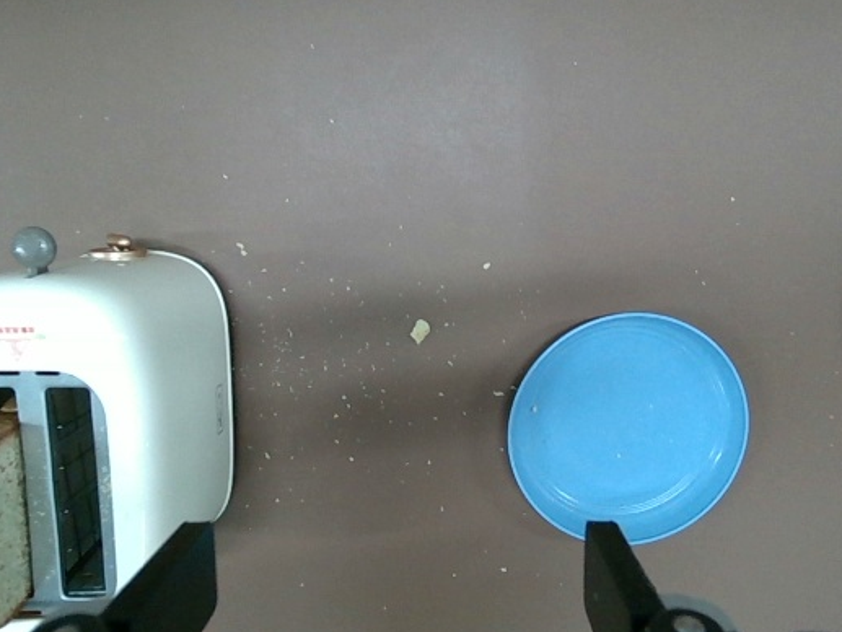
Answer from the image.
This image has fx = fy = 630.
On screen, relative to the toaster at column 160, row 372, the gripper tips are lower.
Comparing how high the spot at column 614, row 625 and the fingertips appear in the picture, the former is lower.
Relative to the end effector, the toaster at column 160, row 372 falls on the left.
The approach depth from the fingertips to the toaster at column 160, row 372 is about 21.0 centimeters.
